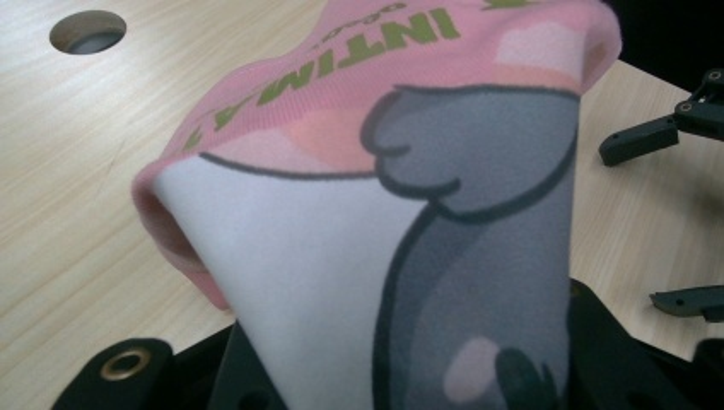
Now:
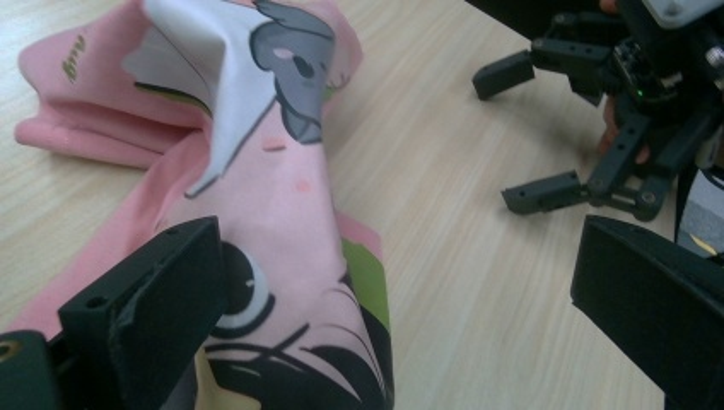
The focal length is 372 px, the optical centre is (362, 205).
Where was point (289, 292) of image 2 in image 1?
out of view
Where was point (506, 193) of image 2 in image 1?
[656, 298]
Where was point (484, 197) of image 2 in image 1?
[623, 292]
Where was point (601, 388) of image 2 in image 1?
out of view
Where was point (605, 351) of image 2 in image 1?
out of view
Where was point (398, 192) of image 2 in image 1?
hidden
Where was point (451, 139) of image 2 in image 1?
[578, 220]
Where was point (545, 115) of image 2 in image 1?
[688, 176]
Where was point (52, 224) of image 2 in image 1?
hidden
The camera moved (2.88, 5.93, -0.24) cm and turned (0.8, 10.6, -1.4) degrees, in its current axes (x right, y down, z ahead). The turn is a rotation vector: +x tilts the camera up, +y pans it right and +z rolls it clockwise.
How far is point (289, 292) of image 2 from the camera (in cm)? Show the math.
In image 1: out of view, so can't triangulate
Estimated depth ≈ 10.0 cm
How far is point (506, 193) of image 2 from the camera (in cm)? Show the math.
In image 1: (656, 298)
Lens distortion: small
Without the rotation = (656, 298) rotated by (-0.8, -10.6, 1.4) degrees = (556, 298)
Shift in y = 298 - 193 = 105 px
Pixels from centre = 298 - 205 = 93 px
Depth = (focal length * move down - pixels from centre * move ahead) / shift = (372 * 5.93 - 93 * (-0.24)) / 105 = (2205.96 - (-22.32)) / 105 = 2228.28 / 105 = 21.2 cm
